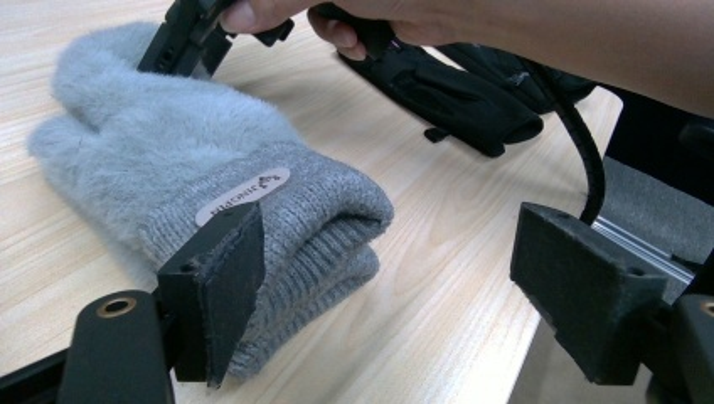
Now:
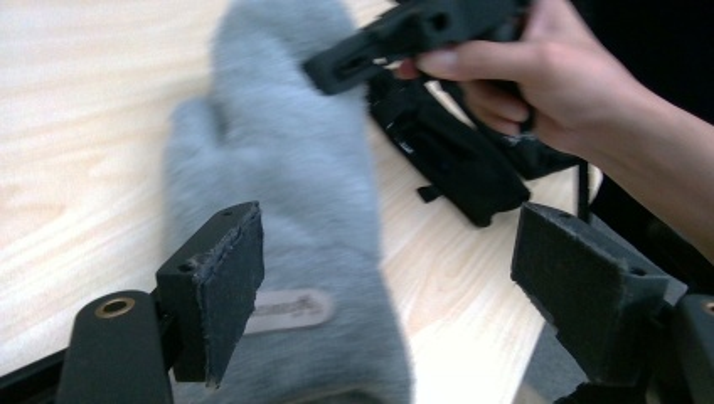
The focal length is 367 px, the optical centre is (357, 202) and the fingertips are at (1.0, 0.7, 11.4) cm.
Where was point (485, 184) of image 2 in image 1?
[492, 119]
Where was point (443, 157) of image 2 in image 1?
[445, 102]
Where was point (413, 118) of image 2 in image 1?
[411, 75]
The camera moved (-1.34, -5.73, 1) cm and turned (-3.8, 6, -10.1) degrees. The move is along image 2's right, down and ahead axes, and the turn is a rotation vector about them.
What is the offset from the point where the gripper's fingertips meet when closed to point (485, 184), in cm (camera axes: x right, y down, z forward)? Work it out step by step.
Same point in image 1: (492, 119)
Lens distortion: small
With the camera's turn undone = (492, 119) rotated by (3.8, -6, 10.1) degrees = (466, 118)
Disparity in y = 118 - 184 = -66 px
Pixels from centre = 118 - 202 = -84 px
Depth = (focal length × move down - pixels from centre × move ahead) / disparity = (367 × (-5.73) - (-84) × 1) / (-66) = (-2102.91 - (-84)) / (-66) = -2018.91 / (-66) = 30.6 cm
Right of the camera = (x - centre x) × depth / focal length = (485 - 357) × 30.6 / 367 = 10.7 cm
Down from the camera = (y - centre y) × depth / focal length = (184 - 202) × 30.6 / 367 = -1.5 cm
From the fingertips = (right, down, depth) - fingertips = (10.7, -1.5, 30.6) - (1.0, 0.7, 11.4) = (9.7, -2.2, 19.2) cm
Is that point where the fingertips would close? no
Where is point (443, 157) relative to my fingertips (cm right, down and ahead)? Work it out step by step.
Same point in image 1: (445, 102)
Lens distortion: small
With the camera's turn undone = (445, 102) rotated by (3.8, -6, 10.1) degrees = (425, 92)
Disparity in y = 92 - 157 = -65 px
Pixels from centre = 92 - 202 = -110 px
Depth = (focal length × move down - pixels from centre × move ahead) / disparity = (367 × (-5.73) - (-110) × 1) / (-65) = (-2102.91 - (-110)) / (-65) = -1992.91 / (-65) = 30.7 cm
Right of the camera = (x - centre x) × depth / focal length = (443 - 357) × 30.7 / 367 = 7.2 cm
Down from the camera = (y - centre y) × depth / focal length = (157 - 202) × 30.7 / 367 = -3.8 cm
From the fingertips = (right, down, depth) - fingertips = (7.2, -3.8, 30.7) - (1.0, 0.7, 11.4) = (6.2, -4.5, 19.3) cm
Is that point where the fingertips would close? no
